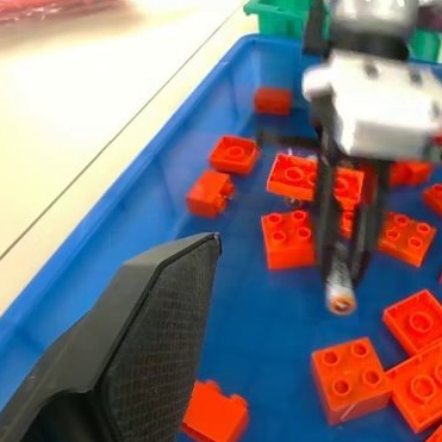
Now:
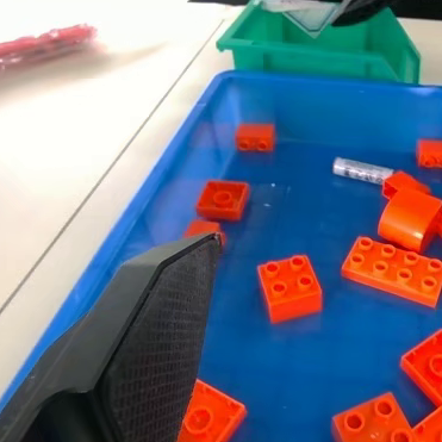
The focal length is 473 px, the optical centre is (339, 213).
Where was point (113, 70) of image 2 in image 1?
[147, 26]
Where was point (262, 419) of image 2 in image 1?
[249, 351]
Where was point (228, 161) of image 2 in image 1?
[244, 119]
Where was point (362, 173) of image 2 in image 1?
hidden
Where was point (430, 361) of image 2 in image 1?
[411, 317]
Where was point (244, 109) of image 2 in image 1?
[265, 72]
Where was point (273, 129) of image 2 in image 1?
[290, 94]
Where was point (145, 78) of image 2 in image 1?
[175, 37]
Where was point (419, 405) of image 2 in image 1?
[395, 353]
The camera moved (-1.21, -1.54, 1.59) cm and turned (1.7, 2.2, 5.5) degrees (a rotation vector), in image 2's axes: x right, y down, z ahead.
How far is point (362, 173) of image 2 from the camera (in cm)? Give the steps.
Same point in image 1: hidden, so can't triangulate
Estimated depth ≈ 35.3 cm
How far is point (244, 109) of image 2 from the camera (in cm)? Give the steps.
Same point in image 1: (265, 72)
Lens distortion: small
Without the rotation = (265, 72) rotated by (-1.7, -2.2, -5.5) degrees = (234, 95)
Parallax in y = 95 - 109 = -14 px
Pixels from centre = 95 - 213 = -118 px
Depth = (focal length × move down - pixels from centre × move ahead) / parallax = (473 × (-1.54) - (-118) × 1.59) / (-14) = (-728.42 - (-187.62)) / (-14) = -540.8 / (-14) = 38.6 cm
